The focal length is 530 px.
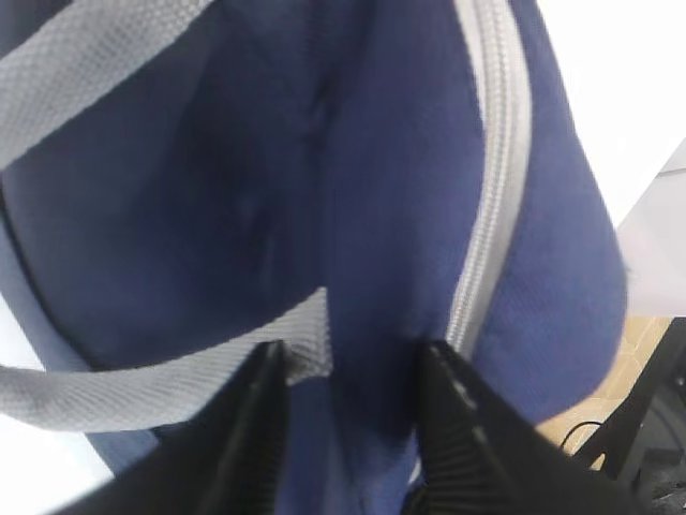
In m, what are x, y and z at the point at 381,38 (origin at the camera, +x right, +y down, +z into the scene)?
(0.008, -0.040, 0.106)

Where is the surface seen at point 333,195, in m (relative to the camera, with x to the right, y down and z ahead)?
(-0.002, -0.010, 0.117)

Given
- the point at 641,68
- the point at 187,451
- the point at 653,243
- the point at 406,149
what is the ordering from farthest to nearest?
the point at 653,243
the point at 641,68
the point at 406,149
the point at 187,451

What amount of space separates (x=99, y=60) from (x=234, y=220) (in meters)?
0.04

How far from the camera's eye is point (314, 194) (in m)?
0.12

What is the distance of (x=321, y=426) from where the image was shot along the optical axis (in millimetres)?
119

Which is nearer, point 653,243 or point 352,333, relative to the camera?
point 352,333

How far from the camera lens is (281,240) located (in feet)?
0.41

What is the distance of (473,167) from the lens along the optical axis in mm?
114

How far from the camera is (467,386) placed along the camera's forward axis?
0.09 meters

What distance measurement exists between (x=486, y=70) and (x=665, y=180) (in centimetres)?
108.4

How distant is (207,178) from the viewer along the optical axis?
0.415 ft

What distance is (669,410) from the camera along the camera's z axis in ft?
1.72

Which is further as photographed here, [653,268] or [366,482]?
[653,268]

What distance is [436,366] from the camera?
0.329 ft

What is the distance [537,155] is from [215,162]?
0.244 feet

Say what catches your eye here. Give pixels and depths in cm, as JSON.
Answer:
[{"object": "zipper", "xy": [488, 161], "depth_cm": 11.6}]
